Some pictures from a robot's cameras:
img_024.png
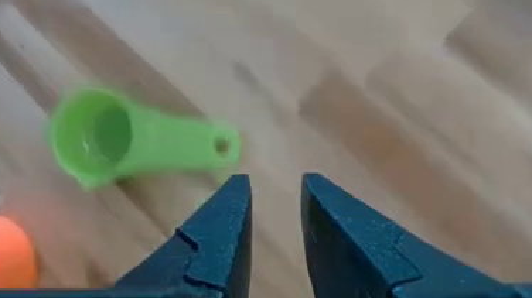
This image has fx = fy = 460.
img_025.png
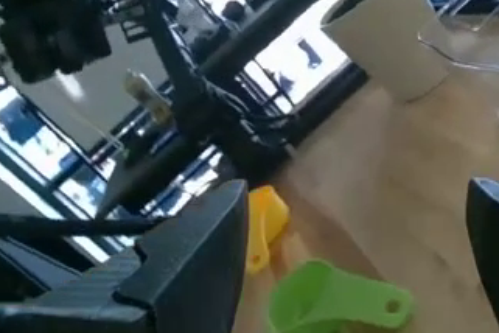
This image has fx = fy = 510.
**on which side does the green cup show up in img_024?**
left

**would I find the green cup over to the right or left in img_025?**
right

